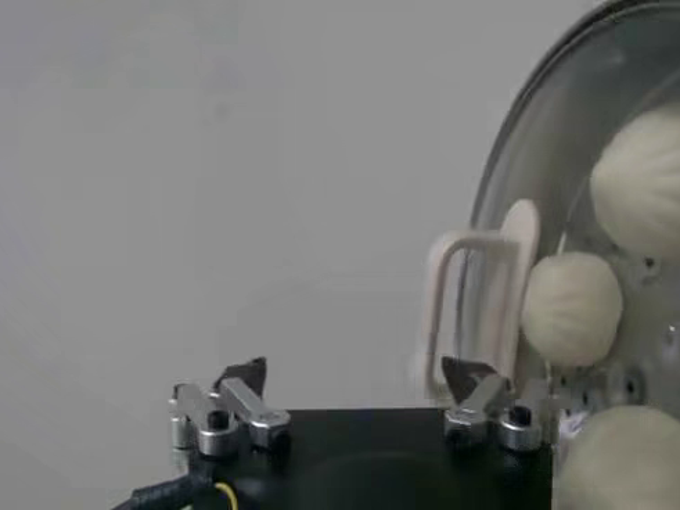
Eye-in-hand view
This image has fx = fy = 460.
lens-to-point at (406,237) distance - 52.8 centimetres
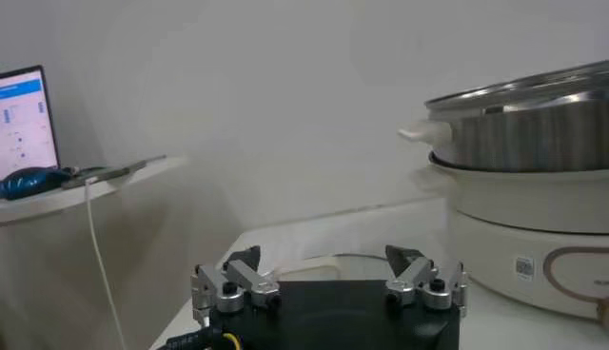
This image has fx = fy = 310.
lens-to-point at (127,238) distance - 83.9 centimetres
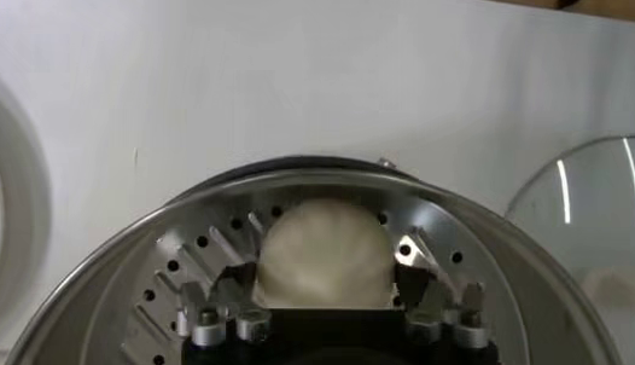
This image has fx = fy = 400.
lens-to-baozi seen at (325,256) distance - 22.6 centimetres
